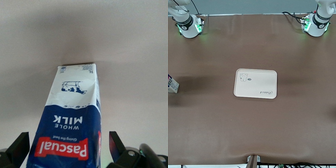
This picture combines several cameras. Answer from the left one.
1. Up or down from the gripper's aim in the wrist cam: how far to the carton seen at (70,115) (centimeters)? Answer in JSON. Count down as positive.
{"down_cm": -2.2}
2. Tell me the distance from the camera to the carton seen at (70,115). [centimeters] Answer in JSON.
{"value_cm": 16.3}
